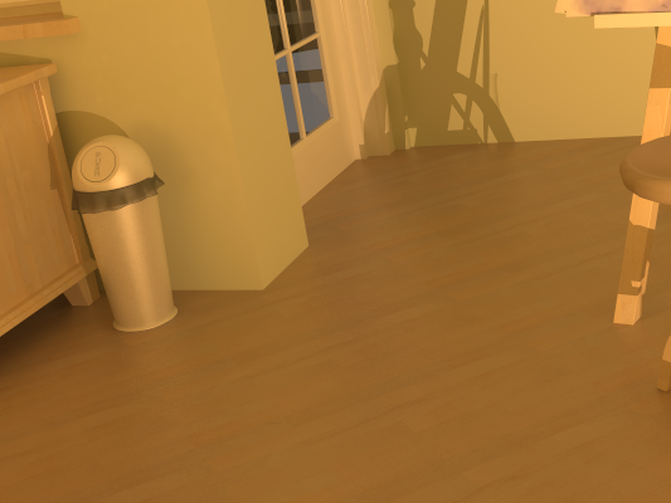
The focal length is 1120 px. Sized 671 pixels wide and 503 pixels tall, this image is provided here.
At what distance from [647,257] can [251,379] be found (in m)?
0.99

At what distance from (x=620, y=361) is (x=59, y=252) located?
1653 millimetres

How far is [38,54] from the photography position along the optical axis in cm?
324

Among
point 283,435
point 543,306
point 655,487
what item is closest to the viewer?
point 655,487

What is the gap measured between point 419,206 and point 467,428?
1.49 m

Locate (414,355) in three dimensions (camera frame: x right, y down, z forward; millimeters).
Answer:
(192, 249, 2703)

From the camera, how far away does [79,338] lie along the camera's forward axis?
3.15m

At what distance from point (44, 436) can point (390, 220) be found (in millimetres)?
1422

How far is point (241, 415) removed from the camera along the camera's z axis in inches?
101

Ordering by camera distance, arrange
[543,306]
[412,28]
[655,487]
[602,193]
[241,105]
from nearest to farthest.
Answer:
[655,487]
[543,306]
[241,105]
[602,193]
[412,28]

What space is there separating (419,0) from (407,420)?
2.23m

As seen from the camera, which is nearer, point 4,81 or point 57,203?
point 4,81

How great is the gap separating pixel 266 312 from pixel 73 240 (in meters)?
0.65

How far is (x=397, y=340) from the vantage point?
2.80 metres

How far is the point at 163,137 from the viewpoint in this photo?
126 inches

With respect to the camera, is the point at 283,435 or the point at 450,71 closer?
the point at 283,435

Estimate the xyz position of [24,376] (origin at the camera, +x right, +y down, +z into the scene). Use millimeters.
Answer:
(-804, 322, 2974)

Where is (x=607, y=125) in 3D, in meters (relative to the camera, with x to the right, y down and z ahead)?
(1.02, -0.47, 4.12)

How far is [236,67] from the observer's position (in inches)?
123

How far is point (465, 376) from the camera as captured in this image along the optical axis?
101 inches

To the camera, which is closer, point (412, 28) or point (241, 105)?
point (241, 105)

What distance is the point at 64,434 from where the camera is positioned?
104 inches

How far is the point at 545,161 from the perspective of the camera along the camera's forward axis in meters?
3.98
